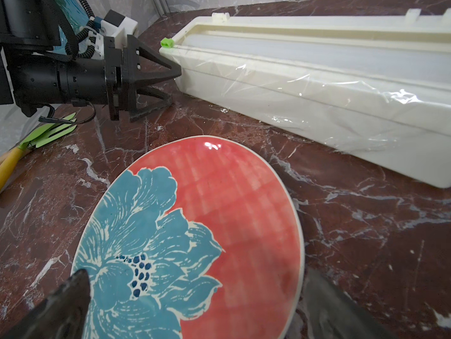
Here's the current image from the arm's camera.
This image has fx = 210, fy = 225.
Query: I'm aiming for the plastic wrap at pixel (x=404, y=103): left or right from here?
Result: right
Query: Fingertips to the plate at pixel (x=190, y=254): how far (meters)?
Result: 0.108 m
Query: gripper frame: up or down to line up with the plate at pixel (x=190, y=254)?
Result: down
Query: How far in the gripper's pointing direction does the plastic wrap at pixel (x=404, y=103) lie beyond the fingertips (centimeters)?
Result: 7.7 cm
